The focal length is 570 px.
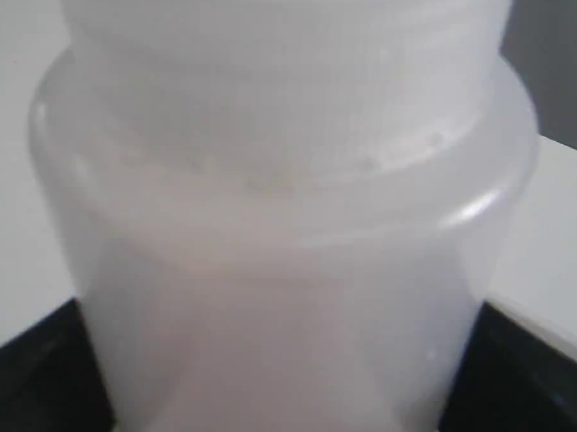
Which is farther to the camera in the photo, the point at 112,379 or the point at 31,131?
the point at 31,131

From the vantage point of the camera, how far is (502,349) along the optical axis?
3.47 inches

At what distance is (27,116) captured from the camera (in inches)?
13.42

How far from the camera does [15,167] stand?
304mm

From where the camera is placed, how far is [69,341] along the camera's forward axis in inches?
3.50

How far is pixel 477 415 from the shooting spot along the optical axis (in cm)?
9.7

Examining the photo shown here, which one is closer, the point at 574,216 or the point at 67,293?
the point at 67,293

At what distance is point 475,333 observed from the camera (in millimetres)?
97

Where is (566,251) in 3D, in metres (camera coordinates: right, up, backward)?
(0.156, -0.020, -0.327)

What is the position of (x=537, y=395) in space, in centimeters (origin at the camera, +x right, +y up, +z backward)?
(3.2, -2.3, -7.6)

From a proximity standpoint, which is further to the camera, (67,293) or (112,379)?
(67,293)

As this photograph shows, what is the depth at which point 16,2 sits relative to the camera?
450mm

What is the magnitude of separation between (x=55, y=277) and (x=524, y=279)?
0.758 feet

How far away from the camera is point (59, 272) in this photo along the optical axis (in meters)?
0.256

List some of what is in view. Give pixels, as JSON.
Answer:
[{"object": "bottle", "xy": [279, 238]}]

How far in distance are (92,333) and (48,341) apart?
0.039 feet

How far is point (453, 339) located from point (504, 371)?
0.063 ft

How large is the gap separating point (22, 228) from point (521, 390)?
0.250 meters
